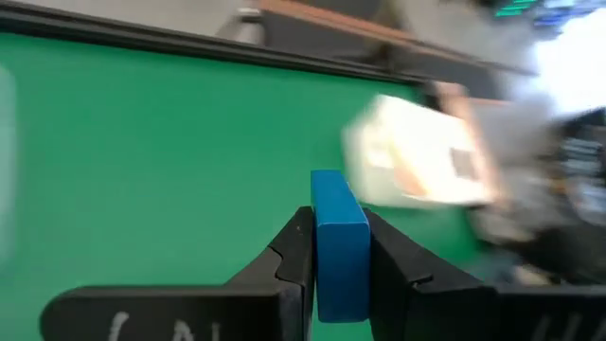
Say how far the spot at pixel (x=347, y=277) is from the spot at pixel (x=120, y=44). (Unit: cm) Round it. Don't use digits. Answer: thirty-five centimetres
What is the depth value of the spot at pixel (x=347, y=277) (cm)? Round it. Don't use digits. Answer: eight centimetres
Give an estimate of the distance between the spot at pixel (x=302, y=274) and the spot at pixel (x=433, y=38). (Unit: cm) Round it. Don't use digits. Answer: three hundred nineteen centimetres
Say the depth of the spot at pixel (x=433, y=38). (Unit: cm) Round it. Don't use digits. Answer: two hundred seventy-six centimetres
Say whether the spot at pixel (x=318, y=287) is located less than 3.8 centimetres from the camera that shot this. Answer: no
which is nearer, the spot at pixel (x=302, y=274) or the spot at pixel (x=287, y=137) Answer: the spot at pixel (x=302, y=274)
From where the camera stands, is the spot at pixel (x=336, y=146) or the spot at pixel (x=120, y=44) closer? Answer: the spot at pixel (x=120, y=44)
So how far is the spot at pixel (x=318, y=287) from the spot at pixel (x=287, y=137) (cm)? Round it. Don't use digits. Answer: thirty-three centimetres
